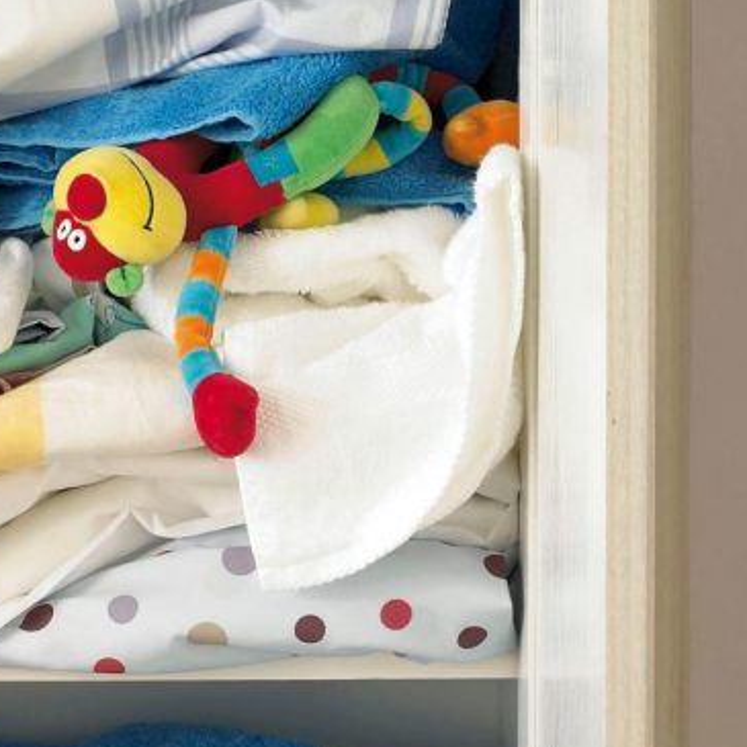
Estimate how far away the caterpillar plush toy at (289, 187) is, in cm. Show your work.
Endpoints: (507, 101), (202, 447)
Physical size ≈ 26.5 cm
Size in pixels = √((507 − 202)² + (447 − 101)²) = 461 px
Focal length ≈ 1870 px
Depth = focal length × physical size / size in pixels = 1870 × 26.5 / 461 = 107.5 cm
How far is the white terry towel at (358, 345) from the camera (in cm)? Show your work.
Endpoints: (513, 151), (265, 582)
Physical size ≈ 27.0 cm
Size in pixels = √((513 − 265)² + (582 − 151)²) = 497 px
Depth = focal length × physical size / size in pixels = 1870 × 27.0 / 497 = 101.6 cm
